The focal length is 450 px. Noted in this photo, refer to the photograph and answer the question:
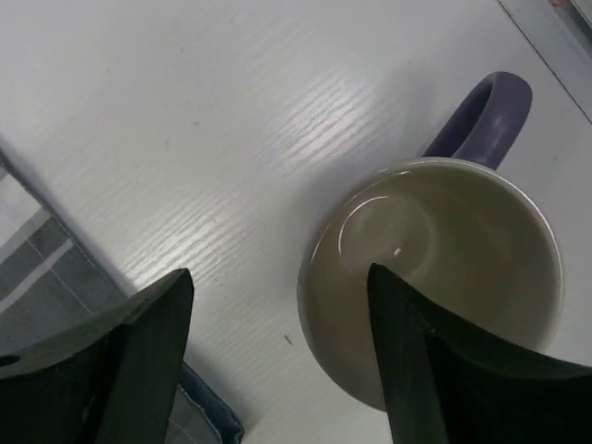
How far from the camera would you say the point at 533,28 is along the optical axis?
0.787 feet

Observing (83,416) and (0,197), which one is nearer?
(83,416)

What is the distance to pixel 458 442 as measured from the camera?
70 millimetres

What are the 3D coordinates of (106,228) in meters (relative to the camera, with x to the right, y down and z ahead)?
(-0.107, 0.004, 0.249)

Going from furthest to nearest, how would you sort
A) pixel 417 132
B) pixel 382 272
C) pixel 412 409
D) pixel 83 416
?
pixel 417 132, pixel 382 272, pixel 412 409, pixel 83 416

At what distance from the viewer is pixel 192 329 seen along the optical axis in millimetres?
252

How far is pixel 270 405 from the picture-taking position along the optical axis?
9.98 inches

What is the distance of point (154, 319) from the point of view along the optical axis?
0.110m

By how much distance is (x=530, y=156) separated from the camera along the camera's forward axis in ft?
0.796

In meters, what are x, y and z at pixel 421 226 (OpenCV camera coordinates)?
(0.062, 0.002, 0.219)

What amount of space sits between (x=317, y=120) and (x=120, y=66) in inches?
4.53

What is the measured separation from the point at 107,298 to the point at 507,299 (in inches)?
8.09

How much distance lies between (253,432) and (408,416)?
0.179 m

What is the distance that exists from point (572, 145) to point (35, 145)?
30.2cm

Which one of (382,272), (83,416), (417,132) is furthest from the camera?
(417,132)

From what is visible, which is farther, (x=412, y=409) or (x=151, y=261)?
(x=151, y=261)

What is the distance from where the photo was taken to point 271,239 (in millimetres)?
246

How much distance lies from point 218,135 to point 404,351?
17.6cm

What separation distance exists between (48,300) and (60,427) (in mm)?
215

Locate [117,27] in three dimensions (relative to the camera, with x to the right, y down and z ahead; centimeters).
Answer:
(-10.1, -10.9, 24.7)

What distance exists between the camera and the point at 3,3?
250mm

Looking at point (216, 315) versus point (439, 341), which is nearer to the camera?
point (439, 341)

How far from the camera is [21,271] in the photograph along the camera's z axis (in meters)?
0.253
